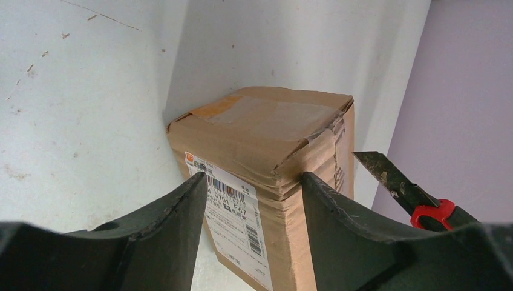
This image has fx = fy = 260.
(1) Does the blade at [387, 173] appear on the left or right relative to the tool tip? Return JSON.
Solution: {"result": "right"}
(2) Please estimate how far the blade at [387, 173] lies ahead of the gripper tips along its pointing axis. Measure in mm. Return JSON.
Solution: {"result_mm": 5}
